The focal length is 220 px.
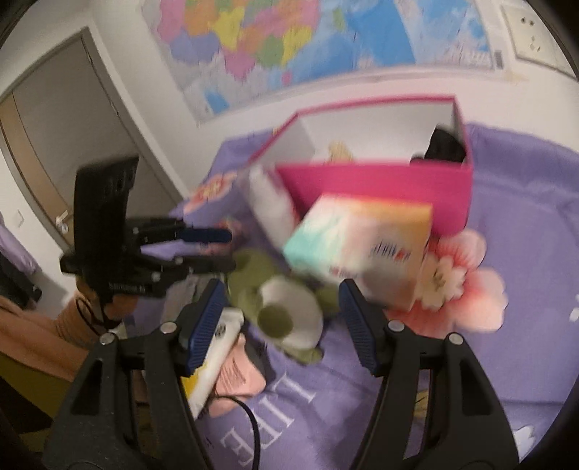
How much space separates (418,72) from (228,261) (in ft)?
1.221

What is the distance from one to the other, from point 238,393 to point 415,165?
244 millimetres

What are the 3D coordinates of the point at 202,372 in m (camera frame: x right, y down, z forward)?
(-0.074, 0.134, 0.168)

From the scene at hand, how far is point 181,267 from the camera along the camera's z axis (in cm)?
17.3

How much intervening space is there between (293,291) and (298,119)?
318mm

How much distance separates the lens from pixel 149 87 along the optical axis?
0.763m

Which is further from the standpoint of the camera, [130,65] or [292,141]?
[130,65]

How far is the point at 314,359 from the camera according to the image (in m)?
0.165

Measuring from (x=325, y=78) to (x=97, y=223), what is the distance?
41.6 cm

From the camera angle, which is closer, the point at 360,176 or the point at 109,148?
the point at 360,176

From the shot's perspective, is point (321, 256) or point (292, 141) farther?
point (292, 141)

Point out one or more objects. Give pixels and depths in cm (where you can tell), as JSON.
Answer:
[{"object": "purple floral bedspread", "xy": [525, 231]}, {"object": "tissue box", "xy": [366, 250], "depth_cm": 16.6}]

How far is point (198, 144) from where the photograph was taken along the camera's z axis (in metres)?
0.868

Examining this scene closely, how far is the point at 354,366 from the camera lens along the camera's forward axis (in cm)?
14.9

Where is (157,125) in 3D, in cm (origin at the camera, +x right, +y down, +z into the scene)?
(-69.6, -58.6, 102.2)

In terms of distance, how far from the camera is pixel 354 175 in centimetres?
20.0

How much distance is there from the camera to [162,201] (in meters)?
1.367

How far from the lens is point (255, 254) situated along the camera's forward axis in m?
0.217
